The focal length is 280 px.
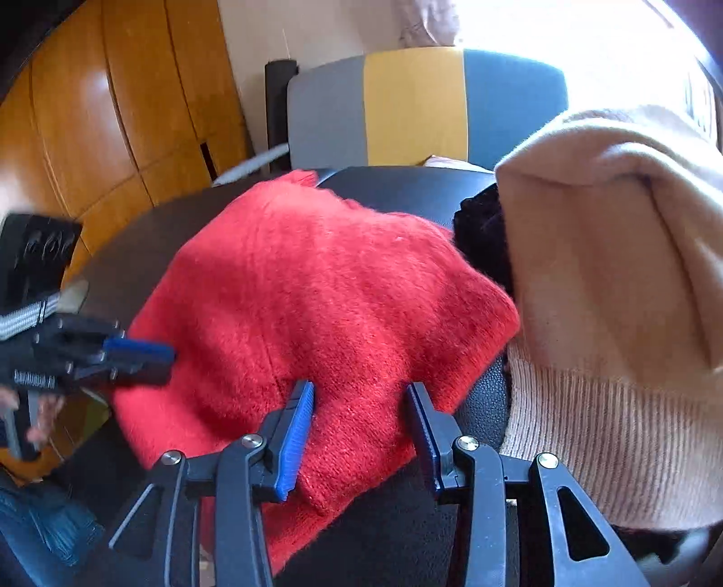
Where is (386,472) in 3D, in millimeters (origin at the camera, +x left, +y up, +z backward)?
(-11, -65, -101)

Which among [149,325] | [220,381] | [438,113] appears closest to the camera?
[220,381]

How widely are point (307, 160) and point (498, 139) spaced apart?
0.763 metres

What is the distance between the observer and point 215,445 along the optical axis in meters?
0.117

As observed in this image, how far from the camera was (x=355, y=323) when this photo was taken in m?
0.125

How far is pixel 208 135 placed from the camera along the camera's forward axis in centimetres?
106.3

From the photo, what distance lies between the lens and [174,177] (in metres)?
0.981

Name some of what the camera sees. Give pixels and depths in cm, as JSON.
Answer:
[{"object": "black leather seat", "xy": [398, 190], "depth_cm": 36.6}, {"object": "folded red sweater", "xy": [316, 307], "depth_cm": 13.0}]

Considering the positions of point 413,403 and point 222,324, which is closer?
point 413,403

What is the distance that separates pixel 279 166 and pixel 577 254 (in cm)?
127.8

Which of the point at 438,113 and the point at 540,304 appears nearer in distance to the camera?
the point at 540,304

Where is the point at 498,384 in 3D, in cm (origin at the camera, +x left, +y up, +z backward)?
(-7.8, -3.9, -13.9)

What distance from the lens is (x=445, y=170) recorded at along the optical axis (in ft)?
1.357

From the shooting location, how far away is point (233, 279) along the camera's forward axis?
0.484 ft

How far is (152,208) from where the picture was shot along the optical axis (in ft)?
2.551

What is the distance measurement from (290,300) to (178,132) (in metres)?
1.401

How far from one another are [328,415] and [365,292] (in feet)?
0.192

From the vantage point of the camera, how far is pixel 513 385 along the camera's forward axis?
5.31 inches
